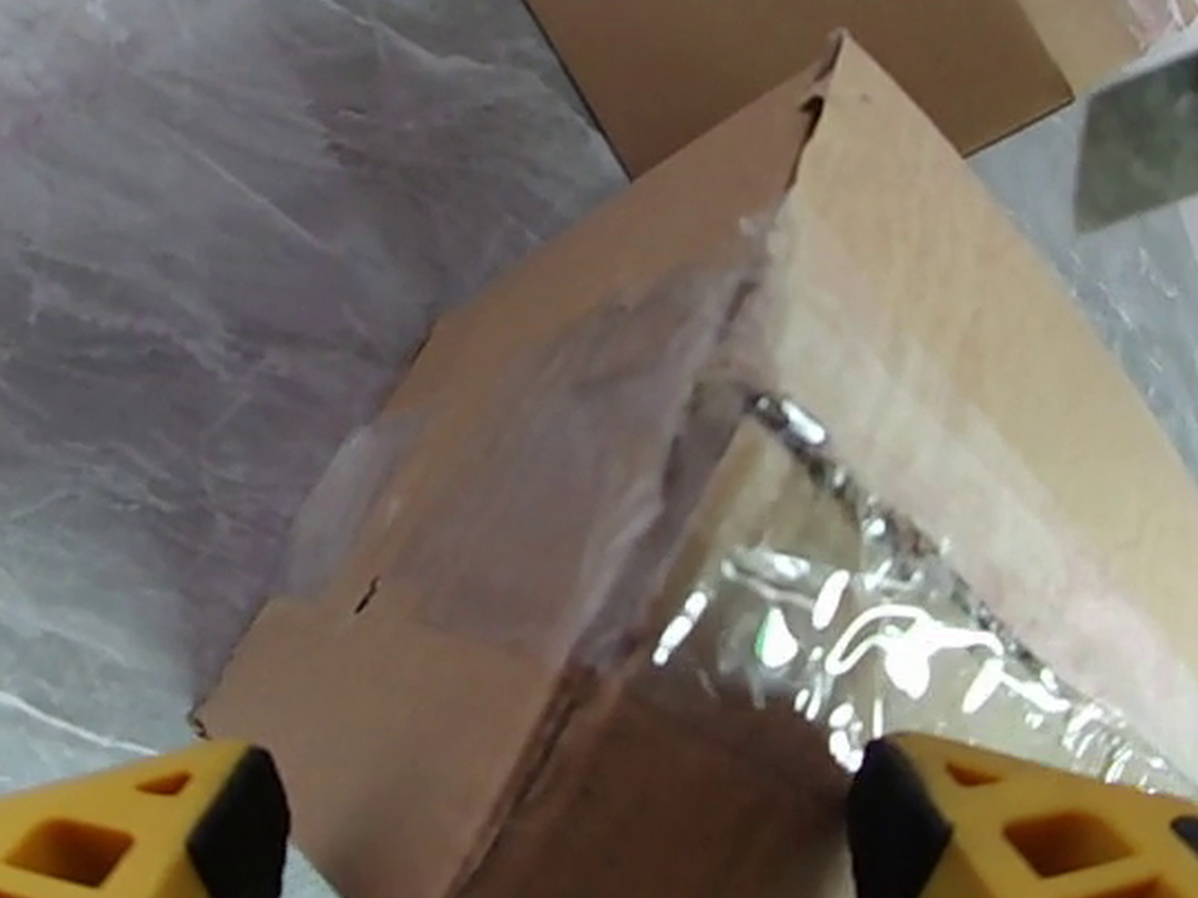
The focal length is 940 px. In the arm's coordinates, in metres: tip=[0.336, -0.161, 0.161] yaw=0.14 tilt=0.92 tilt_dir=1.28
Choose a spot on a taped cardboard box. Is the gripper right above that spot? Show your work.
Taped cardboard box: pixel (773, 477)
Going straight down, the gripper lands at: (601, 782)
Offset right in the image ~ 0.015 m
Offset up in the image ~ 0.032 m
Image right, in the arm's axes = (cos(yaw), sin(yaw)) = (cos(0.14), sin(0.14)) = (0.990, 0.140)
Image up, in the arm's axes = (-sin(yaw), cos(yaw)) = (-0.140, 0.990)
Move = offset right * image right + offset up * image up = 0.015 * (0.990, 0.140) + 0.032 * (-0.140, 0.990) = (0.010, 0.034) m
New position = tip + move = (0.336, -0.161) + (0.010, 0.034) = (0.346, -0.127) m
Length of the move = sqrt(0.010**2 + 0.034**2) = 0.035 m
Lined up (within 0.02 m)? 0.035 >= 0.02, so no
